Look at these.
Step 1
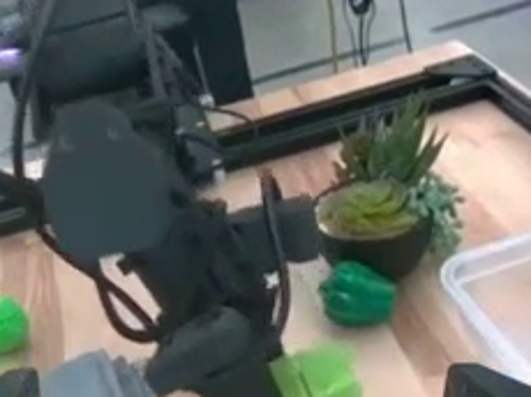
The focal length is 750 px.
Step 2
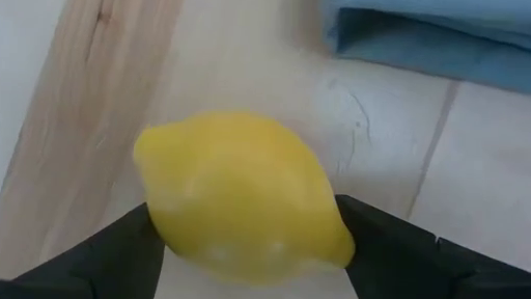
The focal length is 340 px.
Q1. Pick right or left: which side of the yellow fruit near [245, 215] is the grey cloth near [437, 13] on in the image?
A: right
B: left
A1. A

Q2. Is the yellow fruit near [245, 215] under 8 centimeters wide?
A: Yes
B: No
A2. A

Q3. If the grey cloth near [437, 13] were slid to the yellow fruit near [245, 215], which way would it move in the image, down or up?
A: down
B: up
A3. A

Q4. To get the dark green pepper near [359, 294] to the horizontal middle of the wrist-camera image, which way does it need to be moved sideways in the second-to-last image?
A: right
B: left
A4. B

